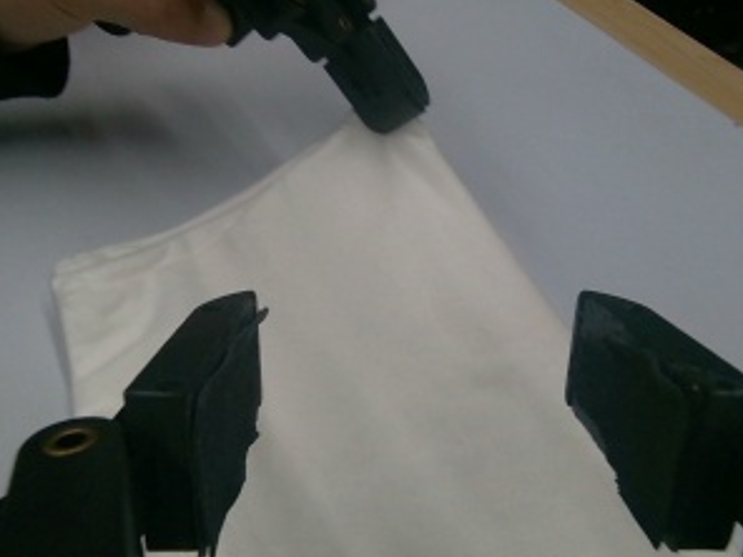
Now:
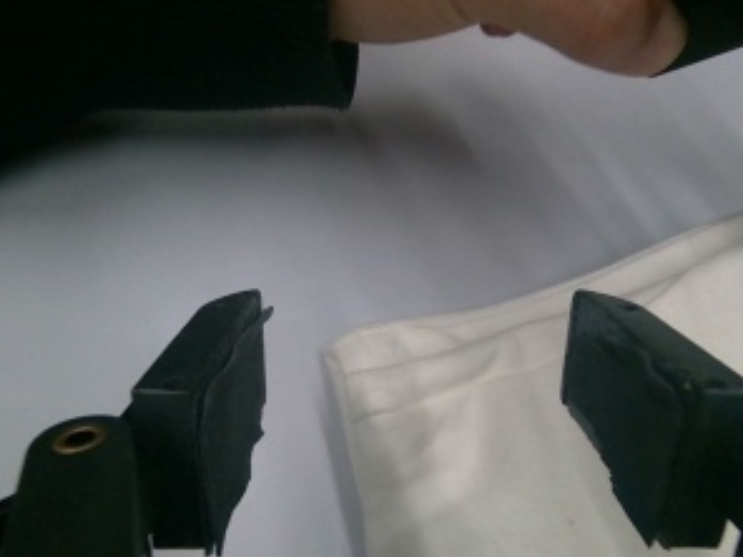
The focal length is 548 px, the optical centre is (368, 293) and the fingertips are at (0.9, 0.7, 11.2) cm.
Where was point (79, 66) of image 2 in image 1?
out of view
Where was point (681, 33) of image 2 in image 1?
[226, 15]
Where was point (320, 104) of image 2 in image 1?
[32, 94]
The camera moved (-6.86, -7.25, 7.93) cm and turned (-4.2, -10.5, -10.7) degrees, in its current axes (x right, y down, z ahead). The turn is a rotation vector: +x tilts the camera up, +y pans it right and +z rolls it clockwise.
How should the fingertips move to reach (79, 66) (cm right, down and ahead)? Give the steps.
Match in image 1: out of view, so can't triangulate
Estimated depth ≈ 16.0 cm
Right of the camera = (x − centre x) × depth ÷ focal length = (79 − 368) × 16.0 ÷ 548 = -8.4 cm
Down from the camera = (y − centre y) × depth ÷ focal length = (66 − 293) × 16.0 ÷ 548 = -6.6 cm
Offset = (right, down, depth) − fingertips = (-8.4, -6.6, 16.0) − (0.9, 0.7, 11.2) = (-9.3, -7.3, 4.8) cm
Between the fingers? no
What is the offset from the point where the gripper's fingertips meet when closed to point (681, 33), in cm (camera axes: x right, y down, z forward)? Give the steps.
Match in image 1: (226, 15)
Lens distortion: small
With the camera's turn undone = (226, 15) rotated by (4.2, 10.5, 10.7) degrees = (383, -44)
Parallax in x = 383 − 681 = -298 px
Pixels from centre = 383 − 368 = 15 px
Depth = (focal length × move right − pixels from centre × move ahead) ÷ parallax = (548 × (-6.86) − 15 × 7.93) ÷ (-298) = (-3759.28 − 118.95) ÷ (-298) = -3878.23 ÷ (-298) = 13.0 cm
Right of the camera = (x − centre x) × depth ÷ focal length = (681 − 368) × 13.0 ÷ 548 = 7.4 cm
Down from the camera = (y − centre y) × depth ÷ focal length = (33 − 293) × 13.0 ÷ 548 = -6.2 cm
Offset = (right, down, depth) − fingertips = (7.4, -6.2, 13.0) − (0.9, 0.7, 11.2) = (6.5, -6.9, 1.8) cm
Between the fingers? no
